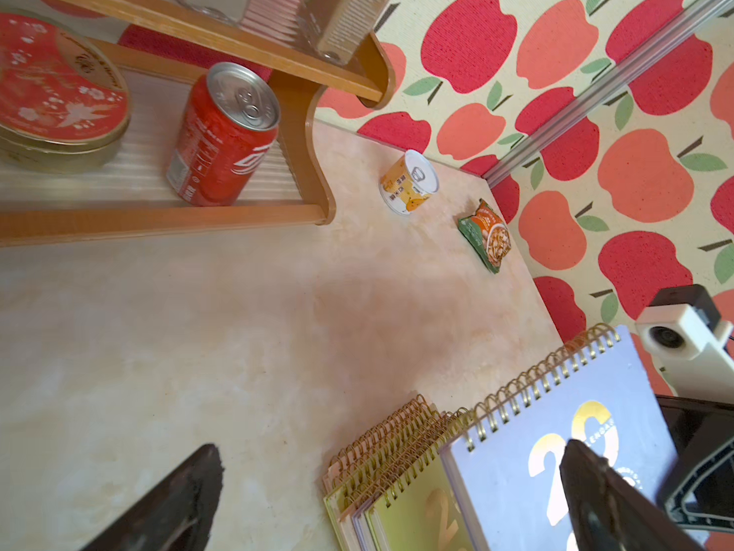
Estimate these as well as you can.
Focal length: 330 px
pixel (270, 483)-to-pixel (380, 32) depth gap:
187 millimetres
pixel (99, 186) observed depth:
278 millimetres
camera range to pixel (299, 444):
289 millimetres
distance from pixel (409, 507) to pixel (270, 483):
108 millimetres
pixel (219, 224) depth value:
303 millimetres
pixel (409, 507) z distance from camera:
252 millimetres
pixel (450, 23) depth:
475 millimetres
